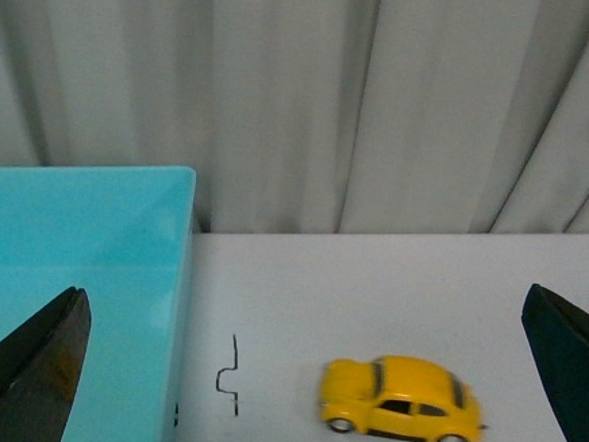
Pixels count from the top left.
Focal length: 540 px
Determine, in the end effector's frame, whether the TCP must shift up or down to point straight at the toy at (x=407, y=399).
down
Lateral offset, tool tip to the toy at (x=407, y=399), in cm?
right 9
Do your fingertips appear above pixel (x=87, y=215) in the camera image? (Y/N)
N
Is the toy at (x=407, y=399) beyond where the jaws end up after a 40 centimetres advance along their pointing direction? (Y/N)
N
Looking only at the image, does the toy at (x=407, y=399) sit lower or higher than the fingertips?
lower
